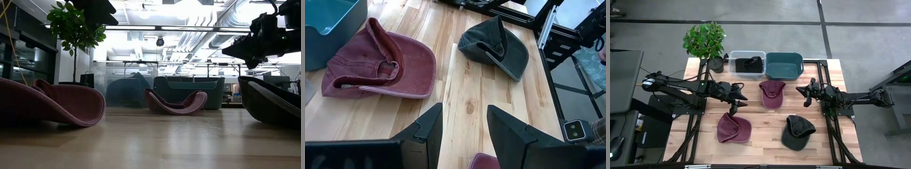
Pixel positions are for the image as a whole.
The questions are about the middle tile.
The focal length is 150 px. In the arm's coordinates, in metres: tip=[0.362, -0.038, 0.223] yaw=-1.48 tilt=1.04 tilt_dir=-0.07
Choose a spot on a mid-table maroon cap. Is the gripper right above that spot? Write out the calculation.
Mid-table maroon cap: at (379, 61)
Going straight down, the gripper lands at: (432, 167)
Gap right in the picture: about -0.140 m
Gap up in the picture: about 0.201 m
Picture right, in the arm's axes = (cos(yaw), sin(yaw)) = (cos(-1.48), sin(-1.48)) = (0.091, -0.996)
Picture up, in the arm's axes = (-sin(yaw), cos(yaw)) = (0.996, 0.091)
Move = gap right * picture right + gap up * picture up = -0.140 * (0.091, -0.996) + 0.201 * (0.996, 0.091) = (0.187, 0.158) m
New position = tip + move = (0.362, -0.038) + (0.187, 0.158) = (0.549, 0.120) m
Distance to move = sqrt(0.187^2 + 0.158^2) = 0.245 m
Lined up (within 0.02 m)? 0.245 >= 0.02, so no
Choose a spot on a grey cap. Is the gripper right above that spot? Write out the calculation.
Grey cap: at (496, 42)
Going straight down, the gripper lands at: (432, 167)
Gap right in the picture: about 0.163 m
Gap up in the picture: about 0.355 m
Picture right, in the arm's axes = (cos(yaw), sin(yaw)) = (cos(-1.48), sin(-1.48)) = (0.091, -0.996)
Picture up, in the arm's axes = (-sin(yaw), cos(yaw)) = (0.996, 0.091)
Move = gap right * picture right + gap up * picture up = 0.163 * (0.091, -0.996) + 0.355 * (0.996, 0.091) = (0.368, -0.130) m
New position = tip + move = (0.362, -0.038) + (0.368, -0.130) = (0.730, -0.168) m
Distance to move = sqrt(0.368^2 + (-0.130)^2) = 0.390 m
Lined up (within 0.02 m)? 0.390 >= 0.02, so no
